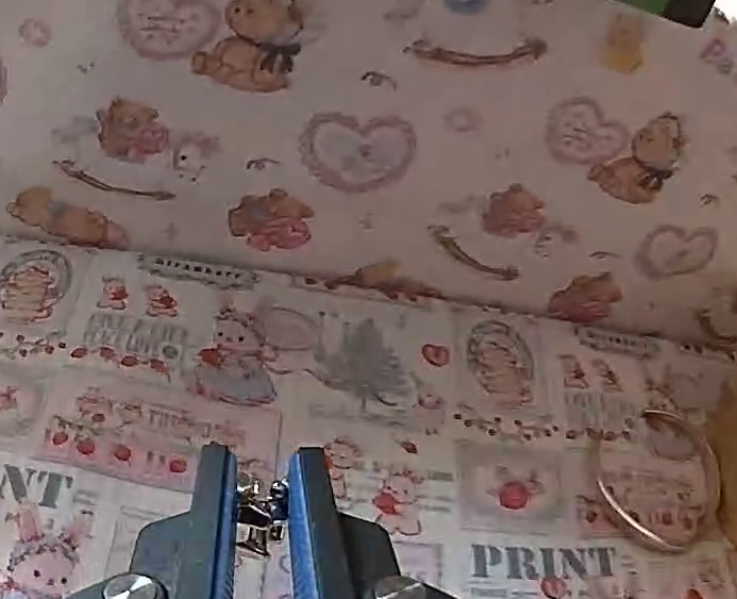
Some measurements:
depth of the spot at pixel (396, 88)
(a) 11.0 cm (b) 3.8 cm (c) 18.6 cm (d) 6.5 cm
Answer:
c
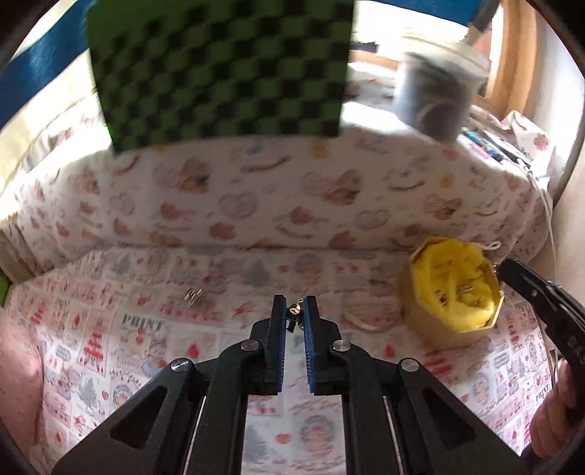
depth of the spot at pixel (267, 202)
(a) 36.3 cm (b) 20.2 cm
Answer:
b
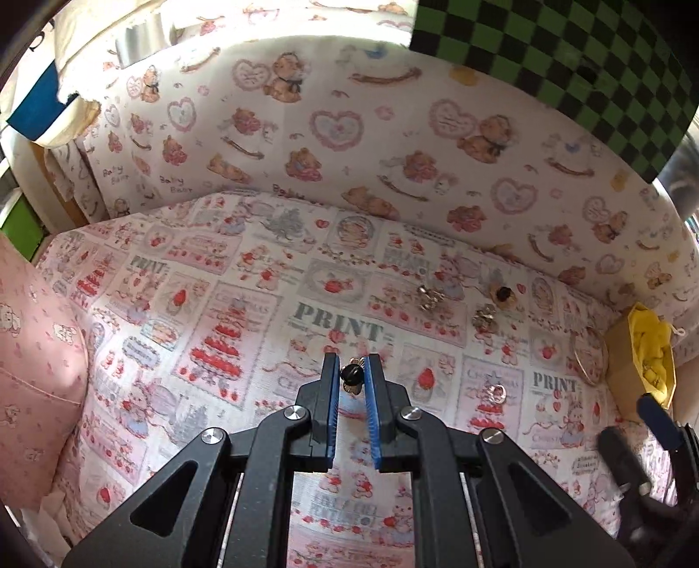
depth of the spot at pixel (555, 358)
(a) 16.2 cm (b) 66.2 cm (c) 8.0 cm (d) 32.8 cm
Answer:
a
